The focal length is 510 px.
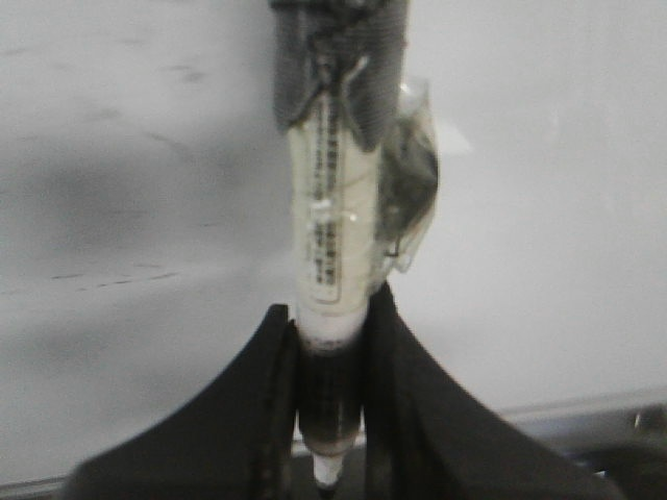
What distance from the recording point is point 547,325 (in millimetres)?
215

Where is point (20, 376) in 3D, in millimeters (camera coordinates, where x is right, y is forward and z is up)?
(-126, 207, -60)

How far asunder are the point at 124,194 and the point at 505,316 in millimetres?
150

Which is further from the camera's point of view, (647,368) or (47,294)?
(647,368)

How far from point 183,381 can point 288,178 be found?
0.122 meters

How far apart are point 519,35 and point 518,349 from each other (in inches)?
5.90

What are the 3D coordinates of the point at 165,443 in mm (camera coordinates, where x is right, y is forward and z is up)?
(-21, 64, -27)

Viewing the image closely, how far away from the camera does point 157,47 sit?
0.385ft

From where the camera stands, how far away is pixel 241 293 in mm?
183

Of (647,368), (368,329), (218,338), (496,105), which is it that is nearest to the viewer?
(368,329)

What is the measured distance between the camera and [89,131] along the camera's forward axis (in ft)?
0.431

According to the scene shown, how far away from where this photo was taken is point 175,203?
0.151 meters

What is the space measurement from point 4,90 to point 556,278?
0.600 feet

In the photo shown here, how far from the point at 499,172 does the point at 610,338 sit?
4.76 inches

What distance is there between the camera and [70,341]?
0.193m

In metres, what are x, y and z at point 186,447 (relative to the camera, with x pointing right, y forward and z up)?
(-0.018, 0.063, -0.027)

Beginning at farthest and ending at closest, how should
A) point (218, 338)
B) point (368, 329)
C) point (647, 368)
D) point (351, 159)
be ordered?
1. point (647, 368)
2. point (218, 338)
3. point (368, 329)
4. point (351, 159)

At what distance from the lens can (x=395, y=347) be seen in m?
0.099

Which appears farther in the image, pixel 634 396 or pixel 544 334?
pixel 634 396

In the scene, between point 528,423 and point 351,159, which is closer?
point 351,159

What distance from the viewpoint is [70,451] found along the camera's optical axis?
259 mm

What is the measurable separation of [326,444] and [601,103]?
11.2 centimetres

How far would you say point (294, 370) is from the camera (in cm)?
10.5
